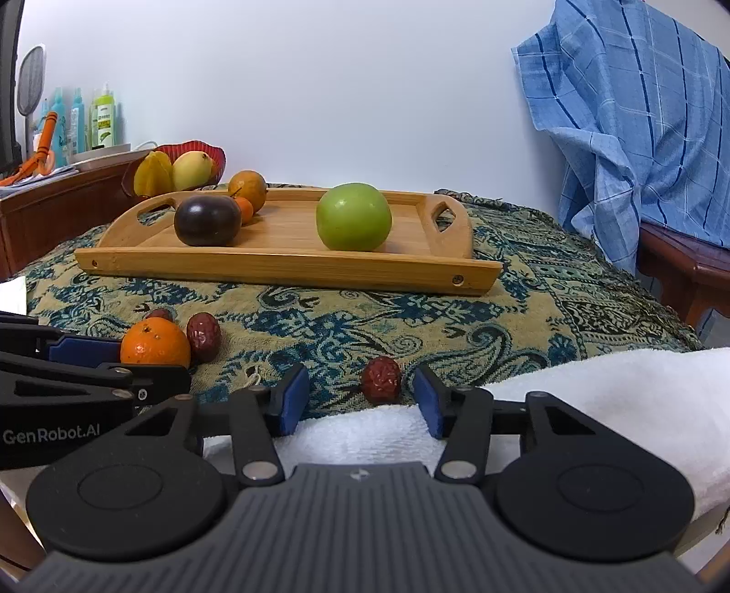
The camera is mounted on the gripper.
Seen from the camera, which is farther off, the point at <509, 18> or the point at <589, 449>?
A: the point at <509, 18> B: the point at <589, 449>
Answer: A
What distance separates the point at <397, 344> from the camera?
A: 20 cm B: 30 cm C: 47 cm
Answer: A
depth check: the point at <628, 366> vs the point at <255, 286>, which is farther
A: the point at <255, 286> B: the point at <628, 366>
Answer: A
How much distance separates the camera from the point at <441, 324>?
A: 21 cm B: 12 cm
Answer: A
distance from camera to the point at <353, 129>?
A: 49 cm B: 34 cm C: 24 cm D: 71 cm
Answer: D
